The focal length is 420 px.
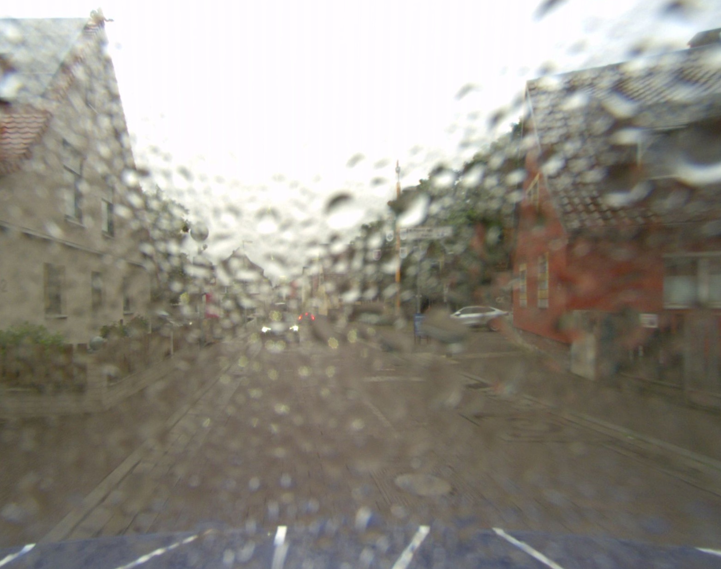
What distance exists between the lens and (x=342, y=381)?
10.2 m

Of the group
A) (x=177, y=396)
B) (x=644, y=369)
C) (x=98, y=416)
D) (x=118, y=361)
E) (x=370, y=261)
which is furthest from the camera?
(x=370, y=261)

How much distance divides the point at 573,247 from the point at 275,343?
45.8ft

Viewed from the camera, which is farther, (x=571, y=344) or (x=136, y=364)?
(x=571, y=344)

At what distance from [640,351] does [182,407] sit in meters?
7.66

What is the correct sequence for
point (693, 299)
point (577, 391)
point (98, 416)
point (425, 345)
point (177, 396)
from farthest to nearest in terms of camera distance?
1. point (425, 345)
2. point (693, 299)
3. point (577, 391)
4. point (177, 396)
5. point (98, 416)

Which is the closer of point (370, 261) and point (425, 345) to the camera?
point (425, 345)

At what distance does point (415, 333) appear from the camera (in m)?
28.3

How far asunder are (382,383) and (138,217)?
8.50 m

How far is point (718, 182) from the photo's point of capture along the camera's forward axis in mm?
9632

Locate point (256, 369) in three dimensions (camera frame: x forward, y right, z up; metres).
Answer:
(11.43, -3.03, -2.41)

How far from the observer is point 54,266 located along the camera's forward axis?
7011mm

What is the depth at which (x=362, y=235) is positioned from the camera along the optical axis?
37901 millimetres

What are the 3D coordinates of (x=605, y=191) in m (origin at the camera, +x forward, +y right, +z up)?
(10.57, 5.13, 1.96)

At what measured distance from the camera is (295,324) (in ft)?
68.7

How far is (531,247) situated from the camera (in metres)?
14.1

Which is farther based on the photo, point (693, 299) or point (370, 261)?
point (370, 261)

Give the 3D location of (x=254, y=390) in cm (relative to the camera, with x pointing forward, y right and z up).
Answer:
(838, -225, -221)

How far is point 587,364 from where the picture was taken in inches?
356

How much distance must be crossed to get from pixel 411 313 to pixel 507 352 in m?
36.2

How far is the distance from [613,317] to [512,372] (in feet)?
8.83

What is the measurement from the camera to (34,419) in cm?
501

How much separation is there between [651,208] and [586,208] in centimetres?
104
